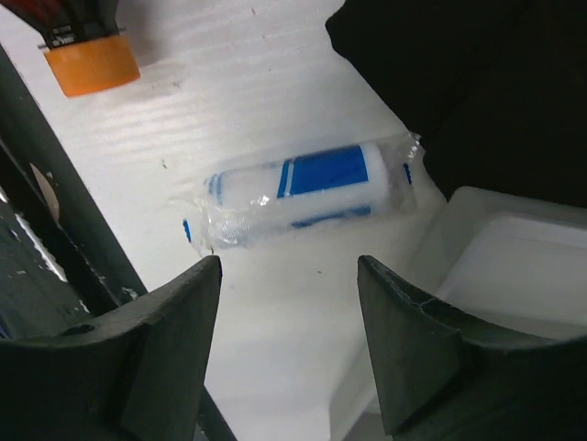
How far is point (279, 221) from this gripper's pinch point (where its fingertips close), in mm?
22

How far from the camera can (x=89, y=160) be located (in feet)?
0.574

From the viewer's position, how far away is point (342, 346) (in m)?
0.250

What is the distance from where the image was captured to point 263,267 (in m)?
0.212

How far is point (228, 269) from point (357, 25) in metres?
0.143

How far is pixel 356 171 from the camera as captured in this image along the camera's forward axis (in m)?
0.156

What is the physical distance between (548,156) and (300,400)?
24.0cm

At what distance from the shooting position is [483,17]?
0.132 meters

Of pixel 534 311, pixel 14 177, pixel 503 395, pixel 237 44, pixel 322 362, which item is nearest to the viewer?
pixel 503 395

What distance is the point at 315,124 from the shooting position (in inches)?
6.60

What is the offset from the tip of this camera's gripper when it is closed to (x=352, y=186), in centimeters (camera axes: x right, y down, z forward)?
(2.8, -3.2, 0.6)

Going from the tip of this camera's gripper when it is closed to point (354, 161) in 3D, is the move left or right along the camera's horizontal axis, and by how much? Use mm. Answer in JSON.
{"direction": "right", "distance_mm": 29}

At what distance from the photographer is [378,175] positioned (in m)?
0.156

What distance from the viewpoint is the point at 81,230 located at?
213 millimetres

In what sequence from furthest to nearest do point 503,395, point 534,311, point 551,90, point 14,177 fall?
1. point 534,311
2. point 14,177
3. point 551,90
4. point 503,395

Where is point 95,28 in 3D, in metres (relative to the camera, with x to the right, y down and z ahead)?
(-0.067, -0.066, 0.121)

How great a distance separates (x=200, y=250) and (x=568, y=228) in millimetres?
167

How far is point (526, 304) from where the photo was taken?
0.671 feet

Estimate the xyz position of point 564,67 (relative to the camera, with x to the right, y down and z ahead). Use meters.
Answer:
(0.095, -0.054, 0.125)

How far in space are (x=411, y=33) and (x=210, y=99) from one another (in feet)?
0.289

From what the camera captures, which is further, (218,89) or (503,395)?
(218,89)

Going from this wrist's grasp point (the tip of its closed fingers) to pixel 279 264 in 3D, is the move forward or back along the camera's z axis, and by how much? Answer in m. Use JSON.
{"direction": "forward", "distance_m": 0.061}

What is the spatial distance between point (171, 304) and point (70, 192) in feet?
0.481

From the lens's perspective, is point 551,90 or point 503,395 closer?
point 503,395

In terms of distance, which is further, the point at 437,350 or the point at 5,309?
the point at 5,309

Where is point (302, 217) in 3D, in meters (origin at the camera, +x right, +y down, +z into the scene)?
(0.004, -0.002, 0.162)

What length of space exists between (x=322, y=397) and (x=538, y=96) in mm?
248
